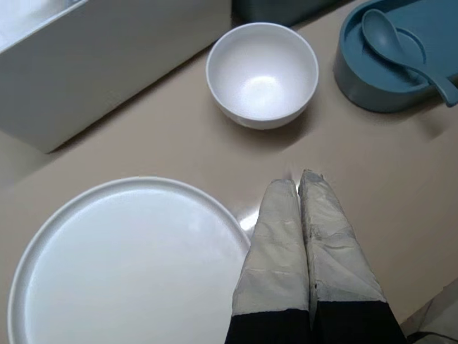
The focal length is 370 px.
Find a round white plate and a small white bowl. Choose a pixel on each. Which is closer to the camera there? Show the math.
Round white plate: at (126, 277), depth ≈ 37.1 cm
Small white bowl: at (262, 66), depth ≈ 41.4 cm
Comparison: 37.1 < 41.4
Closer: round white plate
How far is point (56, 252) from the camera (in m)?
0.37
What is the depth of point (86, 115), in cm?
39.0
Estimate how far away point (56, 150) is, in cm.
41.0
